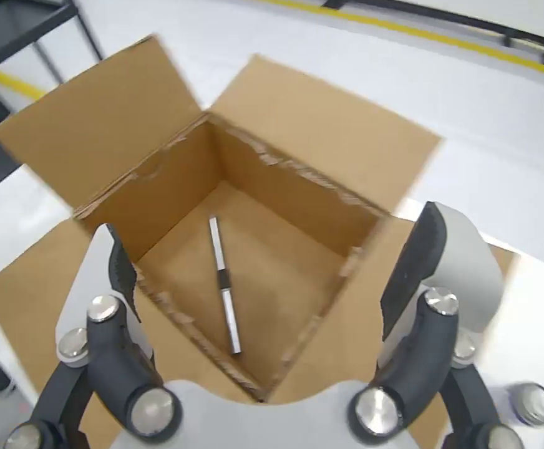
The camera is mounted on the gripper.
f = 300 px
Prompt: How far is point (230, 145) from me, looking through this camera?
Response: Roughly 45.4 centimeters.

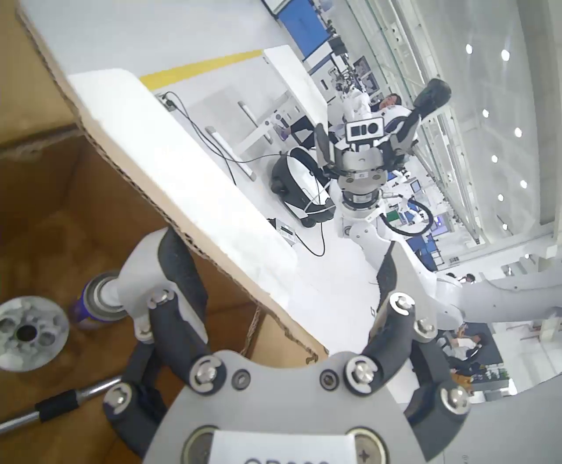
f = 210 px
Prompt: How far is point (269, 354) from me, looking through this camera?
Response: Roughly 20.7 centimeters.

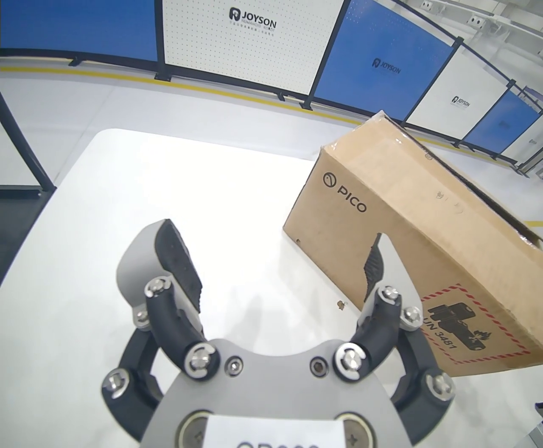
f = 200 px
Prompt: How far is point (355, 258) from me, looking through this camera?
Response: Roughly 26.8 centimeters.

